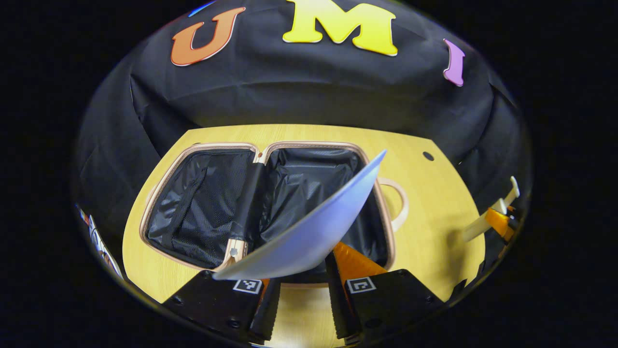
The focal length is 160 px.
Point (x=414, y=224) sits 26.4 cm from the camera.
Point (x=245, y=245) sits 17.4 cm from the camera.
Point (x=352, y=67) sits 31.1 cm from the camera.
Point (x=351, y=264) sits 8.6 cm from the camera.
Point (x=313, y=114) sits 45.1 cm from the camera.
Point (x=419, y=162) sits 40.4 cm from the camera.
